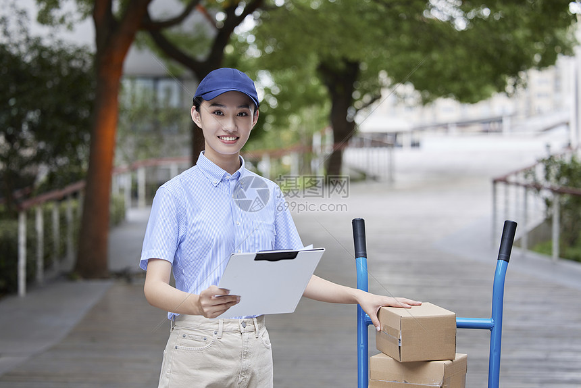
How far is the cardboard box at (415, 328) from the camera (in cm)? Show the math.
Edges: (376, 333), (456, 333)
Actual span ≈ 16.7 cm
Apparent span = 456 - 376 = 80 px
Focal length ≈ 1350 px
Distance from the camera = focal length * actual span / apparent span = 1350 * 16.7 / 80 = 281.8 cm
